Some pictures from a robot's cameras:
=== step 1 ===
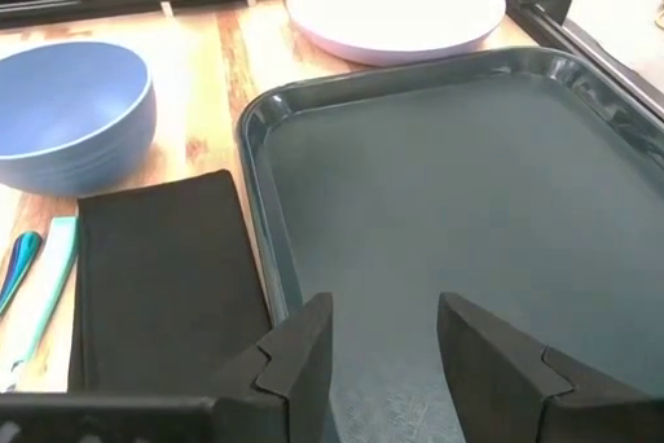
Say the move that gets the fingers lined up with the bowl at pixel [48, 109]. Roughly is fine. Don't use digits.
Eleven inches left, then one inch up.
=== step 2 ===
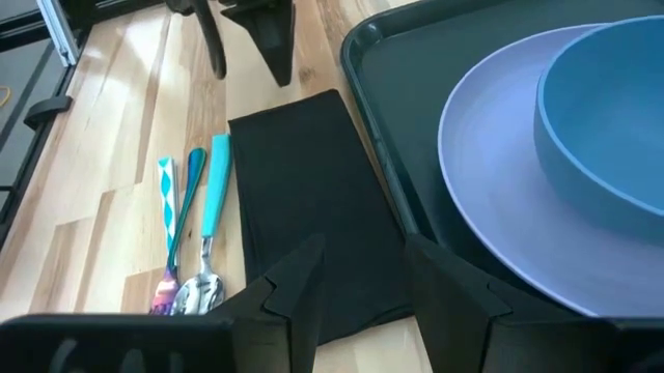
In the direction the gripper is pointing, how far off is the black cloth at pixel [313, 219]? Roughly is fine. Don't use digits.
Six inches.
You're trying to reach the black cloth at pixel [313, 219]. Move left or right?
Left.
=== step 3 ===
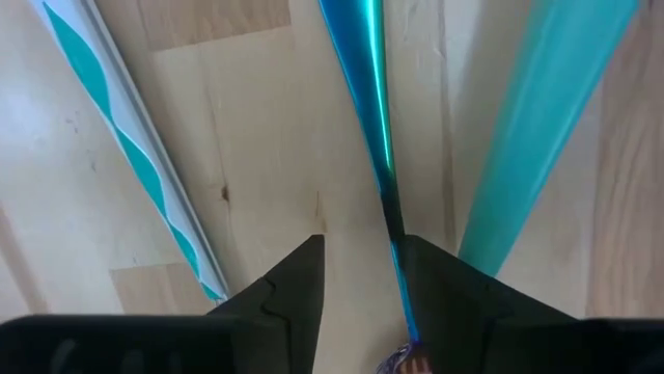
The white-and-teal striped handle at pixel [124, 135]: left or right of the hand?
Left.
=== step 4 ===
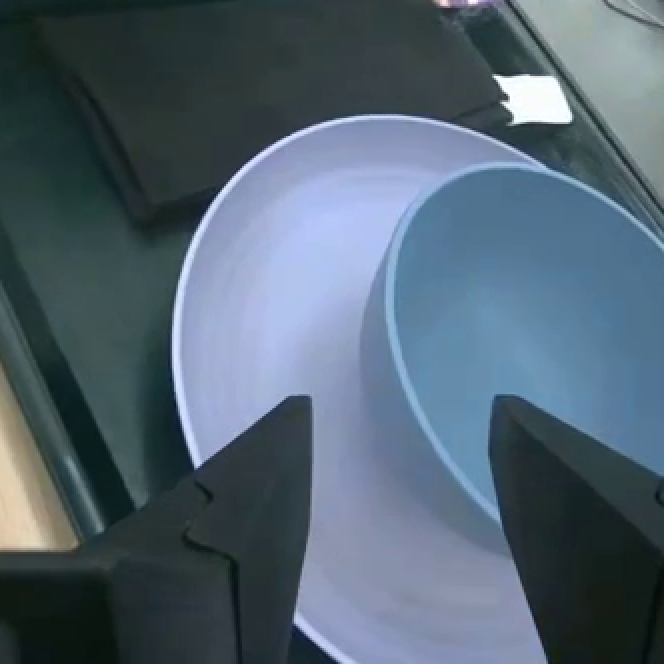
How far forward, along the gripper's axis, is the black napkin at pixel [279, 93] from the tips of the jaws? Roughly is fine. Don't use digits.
Ten inches.
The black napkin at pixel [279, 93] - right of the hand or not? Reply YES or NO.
NO.
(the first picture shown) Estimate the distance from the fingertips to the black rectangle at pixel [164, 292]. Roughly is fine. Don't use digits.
Nine inches.
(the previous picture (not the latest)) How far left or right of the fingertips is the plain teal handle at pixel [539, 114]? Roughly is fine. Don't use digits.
Two inches right.
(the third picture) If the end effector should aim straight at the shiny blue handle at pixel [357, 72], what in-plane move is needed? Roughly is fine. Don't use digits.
Zero inches left, then two inches up.
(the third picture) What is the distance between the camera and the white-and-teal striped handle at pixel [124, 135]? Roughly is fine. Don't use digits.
Four inches.
